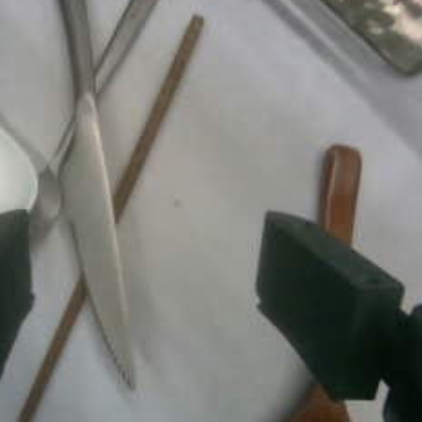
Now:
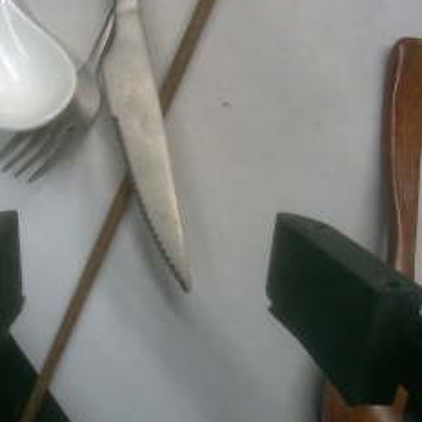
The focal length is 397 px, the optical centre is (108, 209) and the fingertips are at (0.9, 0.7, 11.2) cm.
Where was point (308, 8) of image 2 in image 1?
[253, 113]
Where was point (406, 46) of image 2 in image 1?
[339, 153]
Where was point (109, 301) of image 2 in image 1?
[65, 393]
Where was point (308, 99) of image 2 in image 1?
[251, 198]
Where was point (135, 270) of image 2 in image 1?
[90, 362]
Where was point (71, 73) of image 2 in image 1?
[33, 177]
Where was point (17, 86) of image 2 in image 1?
out of view
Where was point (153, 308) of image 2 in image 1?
[107, 397]
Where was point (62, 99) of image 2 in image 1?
[26, 202]
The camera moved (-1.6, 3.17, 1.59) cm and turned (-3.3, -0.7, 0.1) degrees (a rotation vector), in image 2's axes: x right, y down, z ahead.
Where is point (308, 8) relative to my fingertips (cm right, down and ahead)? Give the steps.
In image 1: (253, 113)
Lens distortion: small
Without the rotation = (253, 113) rotated by (3.3, 0.7, -0.1) degrees = (261, 88)
Disparity in y = 88 - 8 = 80 px
Pixels from centre = 88 - 209 = -121 px
Depth = (focal length * move down - pixels from centre * move ahead) / disparity = (397 * 3.17 - (-121) * 1.59) / 80 = (1258.49 - (-192.39)) / 80 = 1450.88 / 80 = 18.1 cm
Right of the camera ≈ 9.2 cm
Down from the camera ≈ -9.3 cm
Offset = (right, down, depth) - fingertips = (9.2, -9.3, 18.1) - (0.9, 0.7, 11.2) = (8.3, -10.0, 6.9) cm
Is that point where the fingertips would close? no
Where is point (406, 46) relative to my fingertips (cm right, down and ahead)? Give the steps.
In image 1: (339, 153)
Lens distortion: small
Without the rotation = (339, 153) rotated by (3.3, 0.7, -0.1) degrees = (348, 129)
Disparity in y = 129 - 46 = 83 px
Pixels from centre = 129 - 209 = -80 px
Depth = (focal length * move down - pixels from centre * move ahead) / disparity = (397 * 3.17 - (-80) * 1.59) / 83 = (1258.49 - (-127.2)) / 83 = 1385.69 / 83 = 16.7 cm
Right of the camera ≈ 12.7 cm
Down from the camera ≈ -6.9 cm
Offset = (right, down, depth) - fingertips = (12.7, -6.9, 16.7) - (0.9, 0.7, 11.2) = (11.8, -7.6, 5.5) cm
Is that point where the fingertips would close? no
